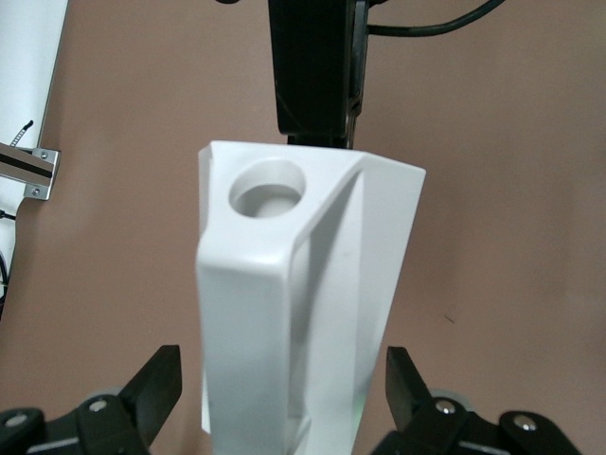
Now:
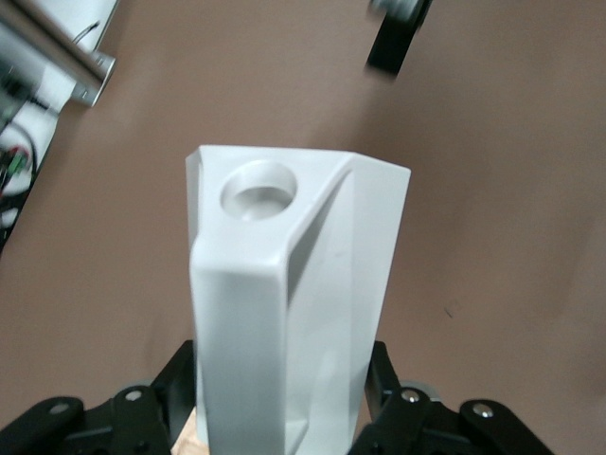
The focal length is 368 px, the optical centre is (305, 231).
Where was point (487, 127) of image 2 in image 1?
[439, 123]
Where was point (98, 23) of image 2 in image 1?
[33, 120]
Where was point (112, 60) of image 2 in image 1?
[55, 152]
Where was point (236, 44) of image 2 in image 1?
[172, 104]
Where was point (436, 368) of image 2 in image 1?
[449, 378]
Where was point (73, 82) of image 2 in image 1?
[23, 183]
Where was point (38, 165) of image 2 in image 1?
[7, 272]
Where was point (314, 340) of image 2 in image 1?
moved
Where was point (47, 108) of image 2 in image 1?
[4, 214]
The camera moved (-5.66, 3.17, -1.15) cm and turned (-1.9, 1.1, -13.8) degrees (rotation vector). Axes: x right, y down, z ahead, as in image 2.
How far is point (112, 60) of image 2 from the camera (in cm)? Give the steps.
Match in image 1: (55, 152)
Lens distortion: small
Corrected for the turn = (55, 152) rotated by (1.9, -1.1, 13.8) degrees = (70, 78)
Parallax in x = 70 − 112 = -42 px
Pixels from centre = 70 − 305 = -235 px
Depth = (focal length × move right − pixels from centre × move ahead) ÷ parallax = (368 × (-5.66) − (-235) × (-1.15)) ÷ (-42) = (-2082.88 − 270.25) ÷ (-42) = -2353.13 ÷ (-42) = 56.0 cm
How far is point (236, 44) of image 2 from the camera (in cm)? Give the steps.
Match in image 1: (172, 104)
Lens distortion: small
Corrected for the turn = (172, 104) rotated by (1.9, -1.1, 13.8) degrees = (199, 60)
Parallax in x = 199 − 236 = -37 px
Pixels from centre = 199 − 305 = -106 px
Depth = (focal length × move right − pixels from centre × move ahead) ÷ parallax = (368 × (-5.66) − (-106) × (-1.15)) ÷ (-37) = (-2082.88 − 121.9) ÷ (-37) = -2204.78 ÷ (-37) = 59.6 cm
